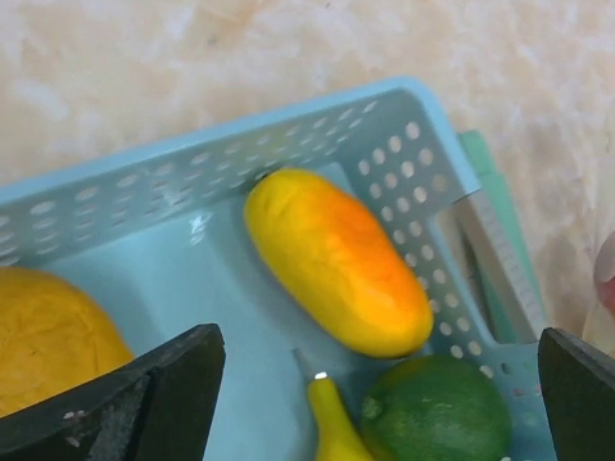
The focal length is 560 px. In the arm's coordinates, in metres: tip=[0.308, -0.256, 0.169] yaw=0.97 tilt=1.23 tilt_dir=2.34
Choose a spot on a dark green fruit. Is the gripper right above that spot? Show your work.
Dark green fruit: pixel (437, 415)
Going straight down, the gripper lands at: (230, 390)
Offset right in the image ≈ 0.078 m
Offset up in the image ≈ -0.012 m
Image right, in the arm's axes = (cos(yaw), sin(yaw)) = (cos(0.97), sin(0.97)) = (0.565, 0.825)
Image up, in the arm's axes = (-sin(yaw), cos(yaw)) = (-0.825, 0.565)
Move = offset right · image right + offset up · image up = 0.078 · (0.565, 0.825) + (-0.012) · (-0.825, 0.565) = (0.054, 0.058) m
Target = tip + move = (0.308, -0.256) + (0.054, 0.058) = (0.362, -0.198) m
Length of the move = √(0.054² + 0.058²) = 0.079 m
Lined up (within 0.02 m)? 0.079 ≥ 0.02, so no
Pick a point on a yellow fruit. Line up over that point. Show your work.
Yellow fruit: pixel (13, 338)
Going straight down, the gripper lands at: (230, 390)
Offset right in the image ≈ -0.091 m
Offset up in the image ≈ 0.008 m
Image right, in the arm's axes = (cos(yaw), sin(yaw)) = (cos(0.97), sin(0.97)) = (0.565, 0.825)
Image up, in the arm's axes = (-sin(yaw), cos(yaw)) = (-0.825, 0.565)
Move = offset right · image right + offset up · image up = -0.091 · (0.565, 0.825) + 0.008 · (-0.825, 0.565) = (-0.058, -0.071) m
Target = tip + move = (0.308, -0.256) + (-0.058, -0.071) = (0.250, -0.327) m
Length of the move = √((-0.058)² + (-0.071)²) = 0.092 m
Already lined up (within 0.02 m)? 0.092 ≥ 0.02, so no
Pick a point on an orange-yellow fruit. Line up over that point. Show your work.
Orange-yellow fruit: pixel (331, 257)
Going straight down, the gripper lands at: (230, 390)
Offset right in the image ≈ 0.028 m
Offset up in the image ≈ 0.058 m
Image right, in the arm's axes = (cos(yaw), sin(yaw)) = (cos(0.97), sin(0.97)) = (0.565, 0.825)
Image up, in the arm's axes = (-sin(yaw), cos(yaw)) = (-0.825, 0.565)
Move = offset right · image right + offset up · image up = 0.028 · (0.565, 0.825) + 0.058 · (-0.825, 0.565) = (-0.032, 0.056) m
Target = tip + move = (0.308, -0.256) + (-0.032, 0.056) = (0.276, -0.200) m
Length of the move = √((-0.032)² + 0.056²) = 0.064 m
Already lined up (within 0.02 m)? 0.064 ≥ 0.02, so no
